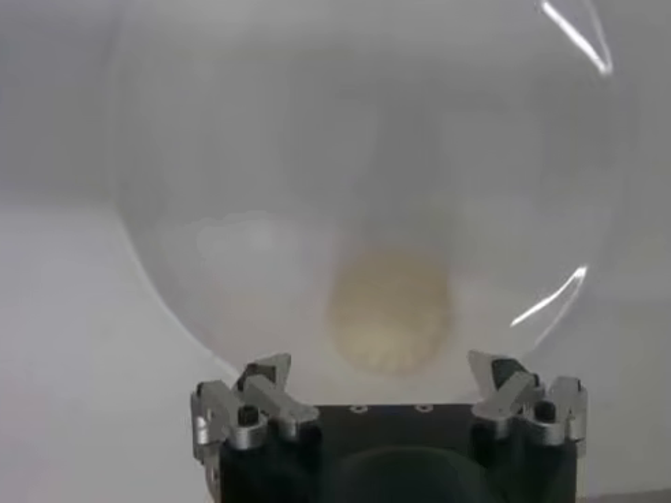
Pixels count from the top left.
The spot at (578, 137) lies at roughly 30.6 cm from the camera.
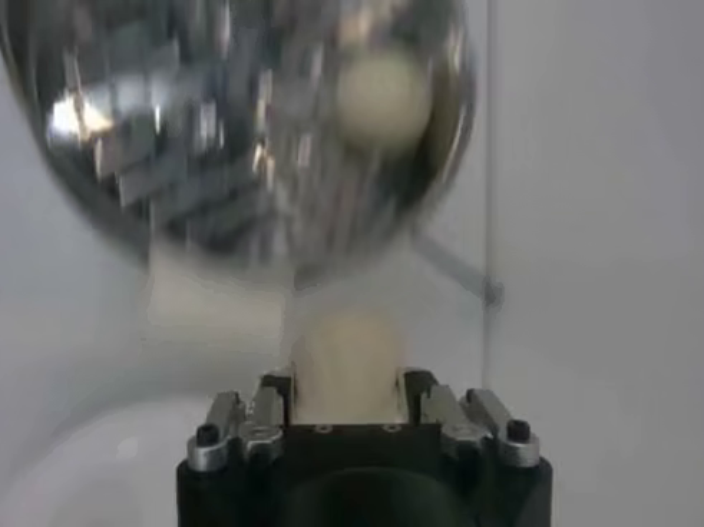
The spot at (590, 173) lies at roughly 61.5 cm from the camera.
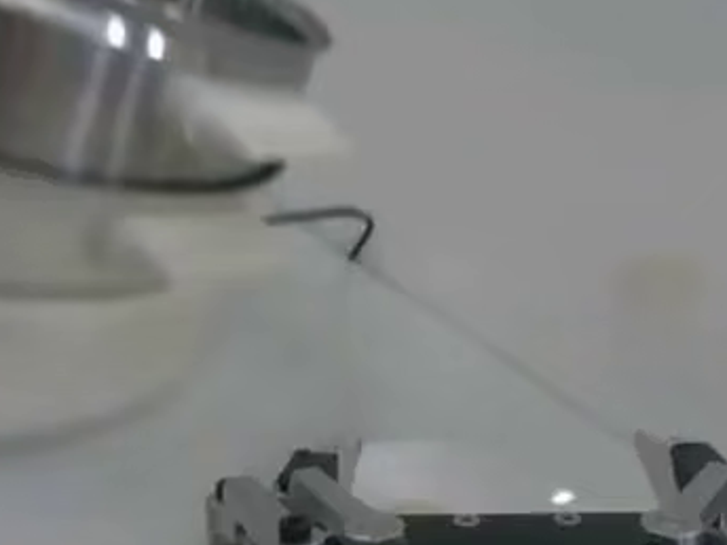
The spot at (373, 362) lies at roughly 55.9 cm from the camera.
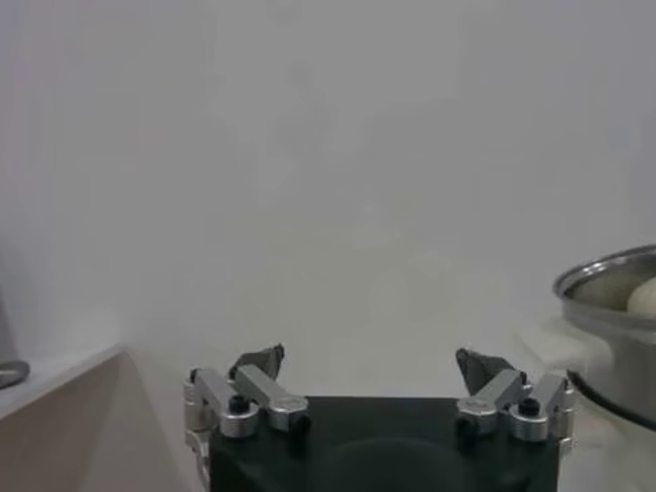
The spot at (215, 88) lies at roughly 66.6 cm from the camera.
